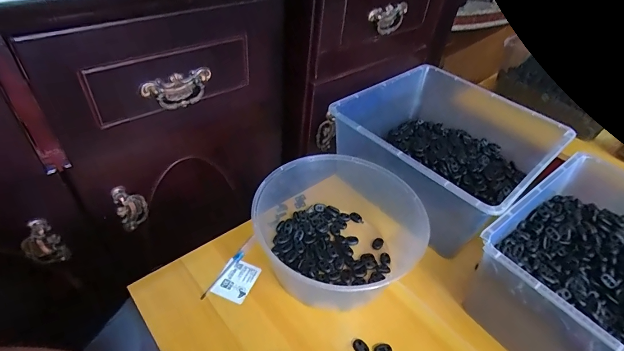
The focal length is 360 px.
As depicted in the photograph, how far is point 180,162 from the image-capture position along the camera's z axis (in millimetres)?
536

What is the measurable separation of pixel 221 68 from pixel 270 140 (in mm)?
168

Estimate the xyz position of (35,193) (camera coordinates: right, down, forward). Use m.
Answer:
(-0.336, 0.022, 0.434)

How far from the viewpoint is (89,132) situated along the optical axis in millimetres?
424

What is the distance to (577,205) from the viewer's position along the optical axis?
1.722ft

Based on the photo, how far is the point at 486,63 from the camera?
1.543 metres

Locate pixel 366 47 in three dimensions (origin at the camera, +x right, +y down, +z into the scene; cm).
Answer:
(9.0, -21.4, 59.5)

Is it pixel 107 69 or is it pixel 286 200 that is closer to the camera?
pixel 107 69

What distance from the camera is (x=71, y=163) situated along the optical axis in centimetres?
44.2

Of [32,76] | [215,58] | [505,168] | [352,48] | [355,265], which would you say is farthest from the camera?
[505,168]

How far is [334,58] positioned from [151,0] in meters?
0.281

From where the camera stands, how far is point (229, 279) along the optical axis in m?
0.495

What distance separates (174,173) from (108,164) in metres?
0.098

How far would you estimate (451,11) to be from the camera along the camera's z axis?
2.333 feet

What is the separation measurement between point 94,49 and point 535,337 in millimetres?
622

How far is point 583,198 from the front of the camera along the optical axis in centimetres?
55.8

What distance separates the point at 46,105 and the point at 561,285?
2.008ft

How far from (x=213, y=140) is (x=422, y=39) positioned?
0.450 metres

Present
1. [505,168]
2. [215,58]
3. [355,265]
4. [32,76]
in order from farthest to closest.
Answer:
[505,168], [355,265], [215,58], [32,76]

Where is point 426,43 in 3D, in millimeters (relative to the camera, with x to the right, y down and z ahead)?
(229, -264, 714)

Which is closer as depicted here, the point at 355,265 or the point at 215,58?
the point at 215,58

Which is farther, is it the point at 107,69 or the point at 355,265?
the point at 355,265

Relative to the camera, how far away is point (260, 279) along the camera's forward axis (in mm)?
496
